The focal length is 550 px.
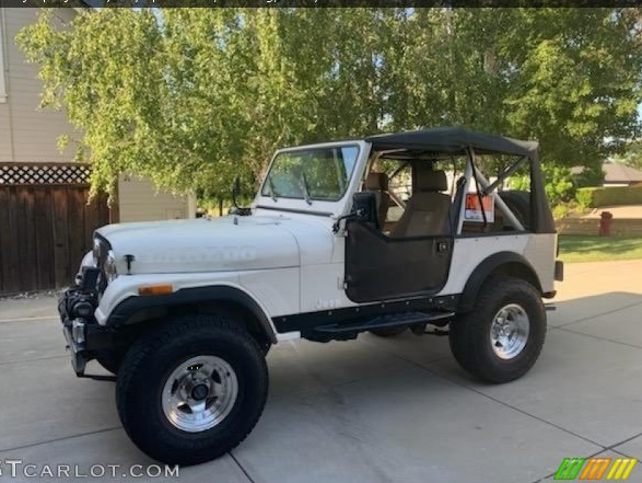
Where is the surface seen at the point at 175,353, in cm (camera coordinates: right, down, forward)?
(-85, 65, 319)

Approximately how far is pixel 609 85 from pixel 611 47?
0.77m

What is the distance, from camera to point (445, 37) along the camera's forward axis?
368 inches

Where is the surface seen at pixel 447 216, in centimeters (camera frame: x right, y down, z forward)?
(106, -21, 459)

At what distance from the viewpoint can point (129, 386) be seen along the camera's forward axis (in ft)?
10.1

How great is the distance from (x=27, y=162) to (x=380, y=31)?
593cm

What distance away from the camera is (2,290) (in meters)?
8.37

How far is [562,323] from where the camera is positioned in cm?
653

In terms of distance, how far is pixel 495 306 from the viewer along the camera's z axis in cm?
447

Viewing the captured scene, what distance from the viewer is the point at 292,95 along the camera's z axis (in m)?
7.52

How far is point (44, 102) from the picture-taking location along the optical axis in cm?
847

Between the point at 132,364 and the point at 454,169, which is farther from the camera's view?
the point at 454,169

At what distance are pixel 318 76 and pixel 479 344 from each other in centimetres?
521

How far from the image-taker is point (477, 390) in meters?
4.49

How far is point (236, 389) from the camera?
3.40 m

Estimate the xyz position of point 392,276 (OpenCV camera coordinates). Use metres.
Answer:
(0.52, 0.26, 4.04)

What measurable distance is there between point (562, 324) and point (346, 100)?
4.72 m

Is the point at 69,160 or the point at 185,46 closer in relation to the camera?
the point at 185,46

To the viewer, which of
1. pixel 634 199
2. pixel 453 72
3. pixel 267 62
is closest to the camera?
pixel 267 62

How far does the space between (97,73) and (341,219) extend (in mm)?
5462

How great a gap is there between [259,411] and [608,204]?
37.6 metres

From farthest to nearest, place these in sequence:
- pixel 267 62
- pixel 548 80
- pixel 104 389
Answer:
pixel 548 80, pixel 267 62, pixel 104 389
